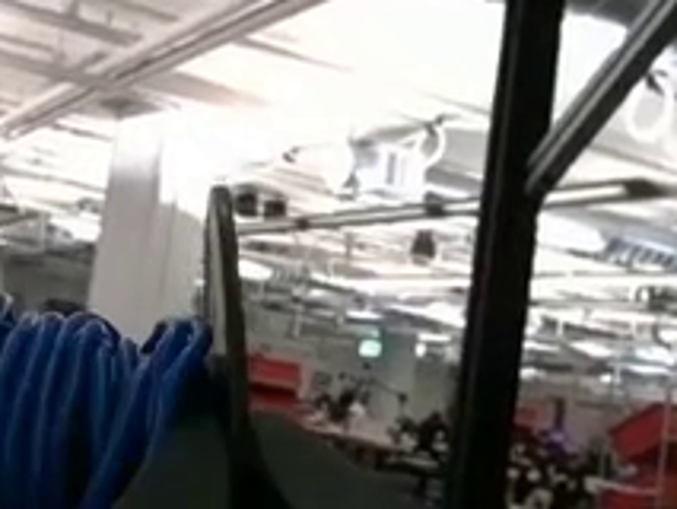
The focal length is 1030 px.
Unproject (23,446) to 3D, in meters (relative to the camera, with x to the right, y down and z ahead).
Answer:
(-0.035, 0.021, 0.110)

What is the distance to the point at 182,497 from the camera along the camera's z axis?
0.08 m

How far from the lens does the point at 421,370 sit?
5954 mm

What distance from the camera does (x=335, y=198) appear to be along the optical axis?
5.84 metres

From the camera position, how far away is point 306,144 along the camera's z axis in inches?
226.05

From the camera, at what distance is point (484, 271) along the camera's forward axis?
75.3 centimetres

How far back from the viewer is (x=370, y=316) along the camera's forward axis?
6.01m

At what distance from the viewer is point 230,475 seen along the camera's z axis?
0.282 feet

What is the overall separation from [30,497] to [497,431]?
2.145 ft

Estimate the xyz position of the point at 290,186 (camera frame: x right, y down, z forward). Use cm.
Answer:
(-28.7, -37.9, 581.9)

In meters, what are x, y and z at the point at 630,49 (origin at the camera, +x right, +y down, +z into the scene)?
(0.182, -0.131, 0.708)

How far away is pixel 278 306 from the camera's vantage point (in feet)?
19.70

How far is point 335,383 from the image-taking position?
6017 millimetres
